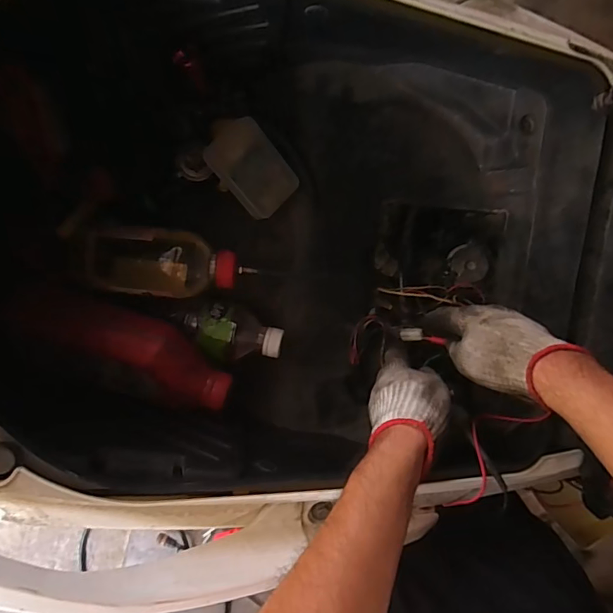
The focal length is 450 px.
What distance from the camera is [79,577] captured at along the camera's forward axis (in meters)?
0.311

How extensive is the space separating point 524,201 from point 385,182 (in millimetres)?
171

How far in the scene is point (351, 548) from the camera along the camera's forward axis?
300 millimetres

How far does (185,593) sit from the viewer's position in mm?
336

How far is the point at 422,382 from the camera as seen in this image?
1.345ft

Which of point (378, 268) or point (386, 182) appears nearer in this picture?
point (386, 182)

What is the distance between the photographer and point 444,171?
0.566 metres

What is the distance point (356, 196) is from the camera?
0.539m

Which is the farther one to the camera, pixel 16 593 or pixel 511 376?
pixel 511 376

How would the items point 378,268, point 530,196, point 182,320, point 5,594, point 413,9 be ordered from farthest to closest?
point 378,268 → point 530,196 → point 182,320 → point 413,9 → point 5,594

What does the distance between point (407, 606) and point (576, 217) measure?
1.394 ft

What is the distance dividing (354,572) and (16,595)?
0.219 metres

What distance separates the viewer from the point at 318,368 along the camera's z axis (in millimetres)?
552

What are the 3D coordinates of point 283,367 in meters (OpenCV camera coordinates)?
(-0.028, 0.074, 0.549)

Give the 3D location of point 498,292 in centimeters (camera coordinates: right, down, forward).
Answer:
(24.9, -1.9, 58.3)

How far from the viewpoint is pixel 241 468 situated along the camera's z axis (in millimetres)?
411

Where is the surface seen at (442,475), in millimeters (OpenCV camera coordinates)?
(138, 171, 455)

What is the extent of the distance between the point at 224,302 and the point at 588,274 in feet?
1.298

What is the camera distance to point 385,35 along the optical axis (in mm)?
459

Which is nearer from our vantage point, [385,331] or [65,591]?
[65,591]

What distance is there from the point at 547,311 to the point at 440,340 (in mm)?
122

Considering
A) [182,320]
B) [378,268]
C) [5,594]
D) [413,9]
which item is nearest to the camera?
[5,594]

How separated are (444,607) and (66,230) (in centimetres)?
55.4
